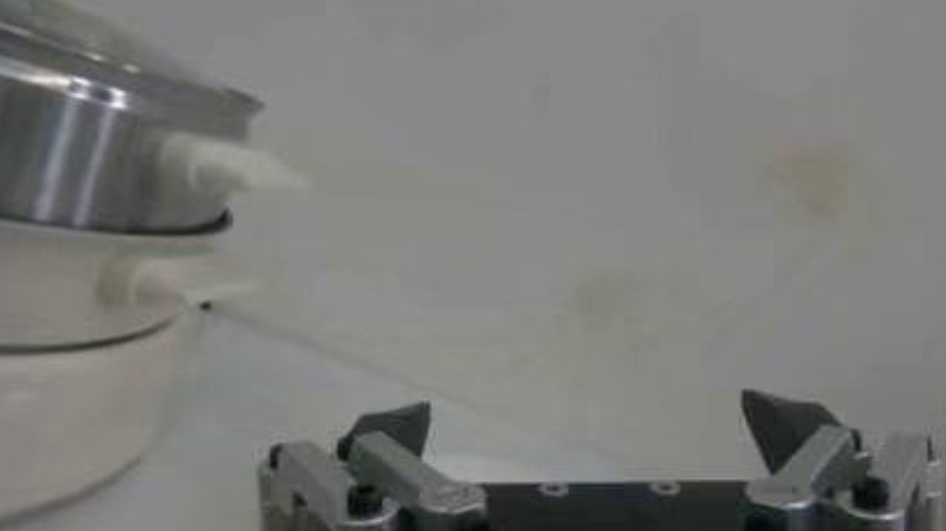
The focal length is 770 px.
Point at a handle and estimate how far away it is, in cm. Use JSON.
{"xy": [220, 168], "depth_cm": 35.7}
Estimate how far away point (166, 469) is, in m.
0.451
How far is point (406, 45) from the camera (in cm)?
73.6
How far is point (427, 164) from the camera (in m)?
0.739
